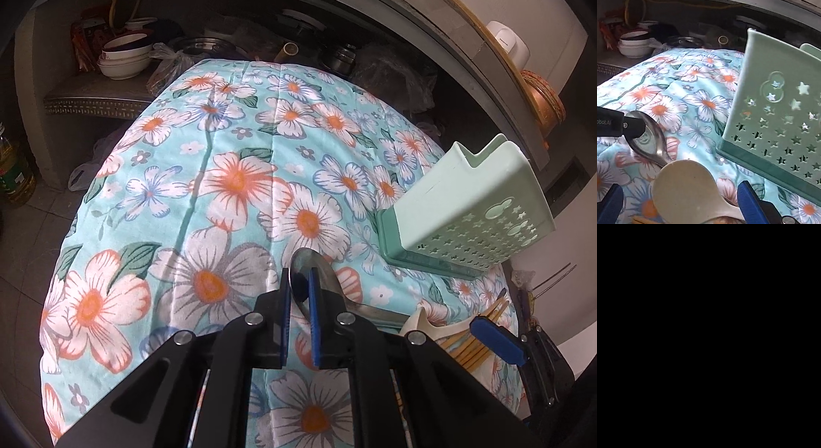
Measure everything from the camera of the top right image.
How far is the mint-green utensil holder at x=808, y=127 from where the picture was taken, in cm? Tell me briefly.
About 14.7 centimeters.

How far is the beige plastic spoon at x=685, y=194 from where the picture was taken, in cm? Tell me briefly.
About 14.0 centimeters.

How far is point x=605, y=83 from where the picture was taken, in cm? Tell me briefly.
About 30.9 centimeters.

How far is point x=798, y=14 from where the picture was taken, in cm? Tell me briefly.
About 36.0 centimeters.

